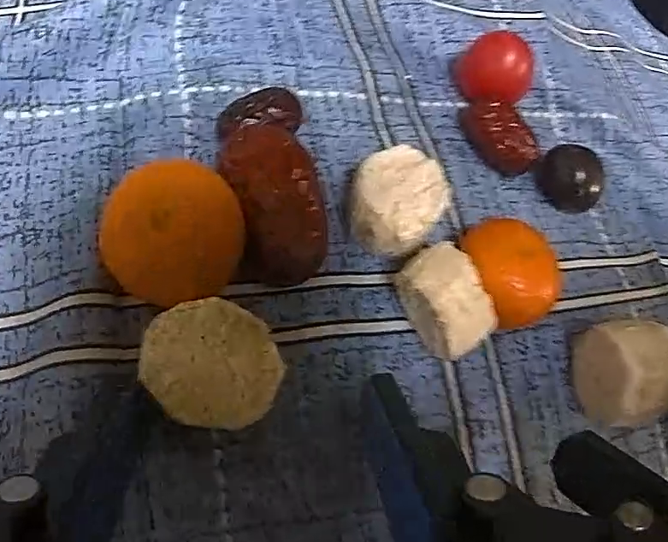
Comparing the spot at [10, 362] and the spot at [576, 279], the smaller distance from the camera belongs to the spot at [10, 362].
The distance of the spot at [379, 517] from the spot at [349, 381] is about 38 millimetres.
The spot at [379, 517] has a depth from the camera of 128 millimetres.
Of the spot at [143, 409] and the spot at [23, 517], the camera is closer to the spot at [23, 517].
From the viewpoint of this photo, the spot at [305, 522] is 122 millimetres away.
